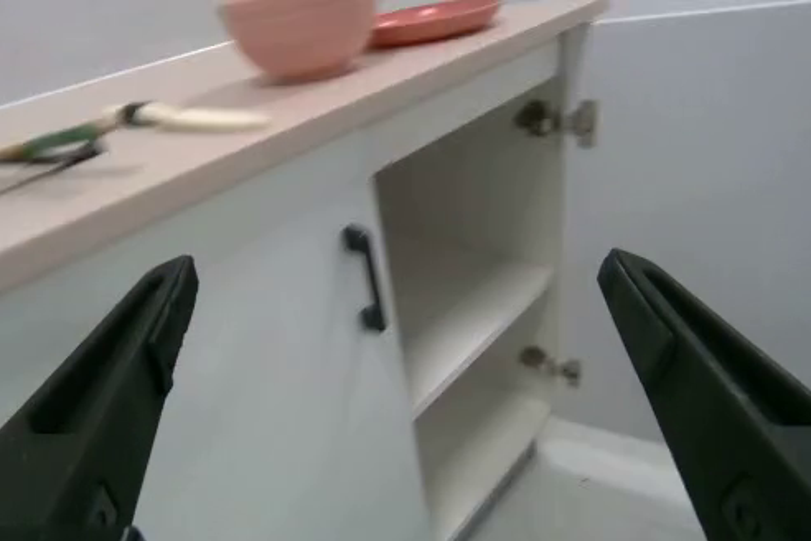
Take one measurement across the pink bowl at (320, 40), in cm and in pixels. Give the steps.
True size ≈ 12.1 cm
Opposite edges: (236, 40), (368, 40)
Size in the image = 368 - 236 = 132 px
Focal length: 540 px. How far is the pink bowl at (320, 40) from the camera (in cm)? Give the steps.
Depth = focal length · true size / size in the image = 540 · 12.1 / 132 = 49.5 cm
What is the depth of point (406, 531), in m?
0.665
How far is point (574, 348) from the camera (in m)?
0.890
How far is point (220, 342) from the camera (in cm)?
39.7
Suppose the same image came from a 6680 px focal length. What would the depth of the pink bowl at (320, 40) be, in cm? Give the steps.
Depth = focal length · true size / size in the image = 6680 · 12.1 / 132 = 612.3 cm
